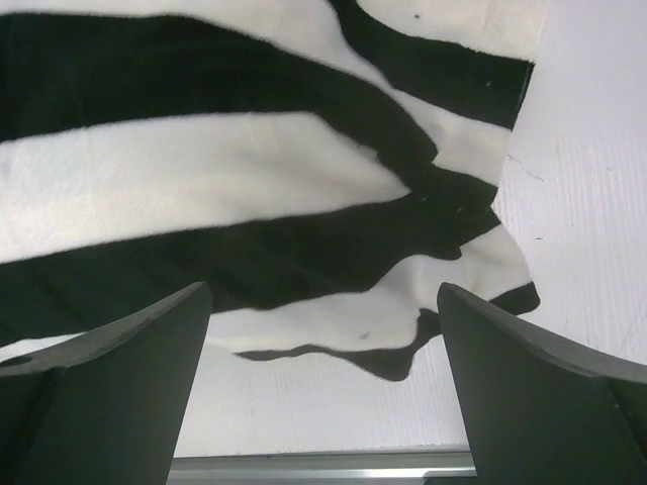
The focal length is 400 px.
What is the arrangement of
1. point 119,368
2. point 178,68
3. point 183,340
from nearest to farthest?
point 119,368, point 183,340, point 178,68

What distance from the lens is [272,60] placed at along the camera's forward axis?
313 mm

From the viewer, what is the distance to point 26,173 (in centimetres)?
33.7

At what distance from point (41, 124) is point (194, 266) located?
0.178 meters

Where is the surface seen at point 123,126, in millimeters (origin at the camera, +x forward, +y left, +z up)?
(323, 172, 100)

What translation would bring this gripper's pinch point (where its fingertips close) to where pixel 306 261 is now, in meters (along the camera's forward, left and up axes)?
(0.191, 0.018, 0.005)

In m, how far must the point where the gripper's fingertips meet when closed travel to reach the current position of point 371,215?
0.190

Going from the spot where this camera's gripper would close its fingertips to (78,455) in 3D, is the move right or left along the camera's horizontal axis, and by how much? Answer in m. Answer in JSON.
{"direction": "left", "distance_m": 0.046}

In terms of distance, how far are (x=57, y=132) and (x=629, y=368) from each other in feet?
1.333

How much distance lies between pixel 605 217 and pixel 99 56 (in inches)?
17.09

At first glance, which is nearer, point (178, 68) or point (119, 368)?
point (119, 368)

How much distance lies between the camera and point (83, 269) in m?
0.356

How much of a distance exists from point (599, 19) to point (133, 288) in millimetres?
452

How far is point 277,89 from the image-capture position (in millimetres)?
316

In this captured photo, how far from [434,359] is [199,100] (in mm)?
309

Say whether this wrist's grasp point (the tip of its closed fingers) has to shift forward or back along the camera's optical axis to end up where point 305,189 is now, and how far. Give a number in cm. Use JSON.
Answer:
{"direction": "forward", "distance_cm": 17.8}

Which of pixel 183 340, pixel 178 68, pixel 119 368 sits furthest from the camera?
pixel 178 68

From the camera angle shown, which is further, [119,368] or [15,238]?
[15,238]

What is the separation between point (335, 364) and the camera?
15.21 inches

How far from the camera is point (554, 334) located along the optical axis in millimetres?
93

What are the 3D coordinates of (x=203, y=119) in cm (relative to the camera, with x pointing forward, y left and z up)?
(31.8, 10.3, 10.4)

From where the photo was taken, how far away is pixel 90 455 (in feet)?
0.246

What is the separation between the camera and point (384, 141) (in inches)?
12.66

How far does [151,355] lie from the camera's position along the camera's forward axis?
0.100 meters

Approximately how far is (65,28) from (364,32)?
0.794 ft

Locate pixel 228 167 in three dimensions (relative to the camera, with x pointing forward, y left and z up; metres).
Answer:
(0.323, 0.083, 0.066)
